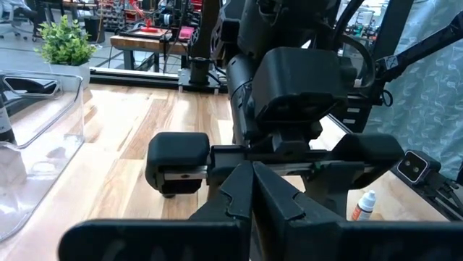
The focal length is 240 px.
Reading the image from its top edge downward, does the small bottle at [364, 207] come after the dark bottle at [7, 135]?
yes

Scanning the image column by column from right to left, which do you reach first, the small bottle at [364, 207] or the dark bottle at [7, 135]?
the small bottle

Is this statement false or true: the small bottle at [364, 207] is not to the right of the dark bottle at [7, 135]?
false

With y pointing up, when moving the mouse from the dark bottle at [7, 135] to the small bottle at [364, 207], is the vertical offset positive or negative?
negative

